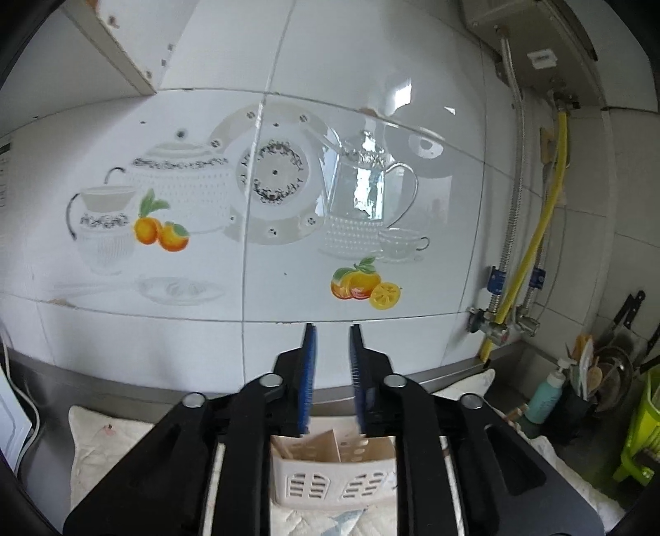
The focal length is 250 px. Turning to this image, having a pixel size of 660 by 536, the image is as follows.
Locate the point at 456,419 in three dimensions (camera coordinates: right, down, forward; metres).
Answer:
(0.038, 0.047, 0.061)

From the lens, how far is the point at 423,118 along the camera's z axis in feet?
0.90

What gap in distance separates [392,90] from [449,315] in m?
0.34

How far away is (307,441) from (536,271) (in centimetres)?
49.3

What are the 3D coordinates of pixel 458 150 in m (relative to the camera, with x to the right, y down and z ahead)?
(0.180, -0.166, 0.305)

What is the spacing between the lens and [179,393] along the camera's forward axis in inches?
10.08

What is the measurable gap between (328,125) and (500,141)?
313mm

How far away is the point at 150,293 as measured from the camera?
0.22 meters

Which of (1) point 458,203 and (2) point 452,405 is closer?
(2) point 452,405

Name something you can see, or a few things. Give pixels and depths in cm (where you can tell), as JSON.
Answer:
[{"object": "utensil pot", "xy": [570, 412]}, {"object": "holder", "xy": [330, 474], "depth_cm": 18.5}, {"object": "green rack", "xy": [644, 437]}]

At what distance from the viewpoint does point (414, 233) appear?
0.31 metres

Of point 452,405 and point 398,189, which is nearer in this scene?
point 452,405

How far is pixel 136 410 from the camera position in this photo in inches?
8.70

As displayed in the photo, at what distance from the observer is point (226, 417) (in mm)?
62

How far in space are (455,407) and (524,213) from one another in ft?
1.63

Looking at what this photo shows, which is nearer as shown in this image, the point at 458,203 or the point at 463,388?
the point at 458,203

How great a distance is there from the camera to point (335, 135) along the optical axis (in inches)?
9.75

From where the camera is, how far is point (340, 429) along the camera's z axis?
24.3cm
